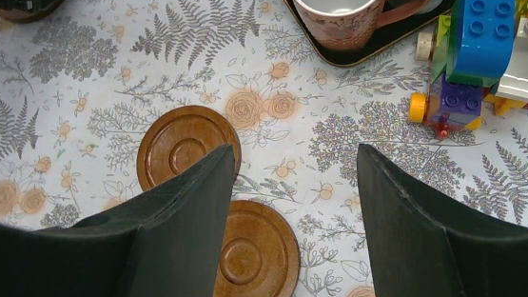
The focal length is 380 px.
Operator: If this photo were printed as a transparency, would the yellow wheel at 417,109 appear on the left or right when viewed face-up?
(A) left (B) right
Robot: B
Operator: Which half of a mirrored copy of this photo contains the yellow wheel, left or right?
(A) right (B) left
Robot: B
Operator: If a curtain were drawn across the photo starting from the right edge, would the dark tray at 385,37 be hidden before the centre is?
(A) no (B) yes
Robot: B
